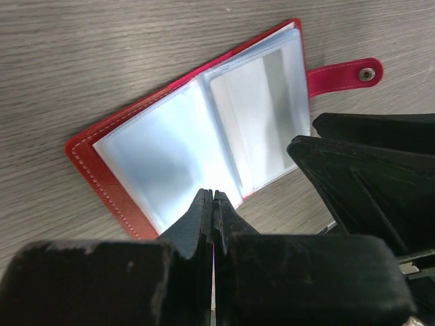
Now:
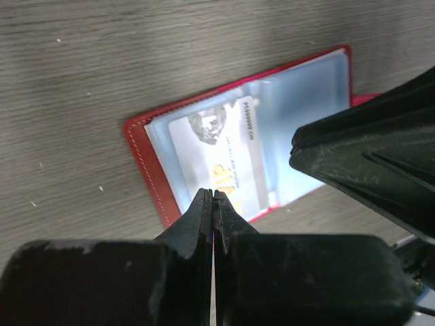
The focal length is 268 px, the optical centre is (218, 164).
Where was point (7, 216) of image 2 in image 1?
out of view
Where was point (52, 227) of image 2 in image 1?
out of view
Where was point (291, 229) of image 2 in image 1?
hidden
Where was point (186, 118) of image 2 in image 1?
moved
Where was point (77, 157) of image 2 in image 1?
out of view
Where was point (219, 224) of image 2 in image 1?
on the gripper
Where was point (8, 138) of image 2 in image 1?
out of view
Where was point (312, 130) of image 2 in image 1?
moved
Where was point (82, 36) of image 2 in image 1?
out of view
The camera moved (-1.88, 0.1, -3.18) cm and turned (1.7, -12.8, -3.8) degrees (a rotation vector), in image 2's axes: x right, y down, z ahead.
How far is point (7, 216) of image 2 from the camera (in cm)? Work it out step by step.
Match in image 1: out of view, so can't triangulate
Depth by eye ≈ 14.0 cm
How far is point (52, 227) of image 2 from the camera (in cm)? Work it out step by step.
Match in image 1: out of view, so can't triangulate
Depth by eye ≈ 15.1 cm
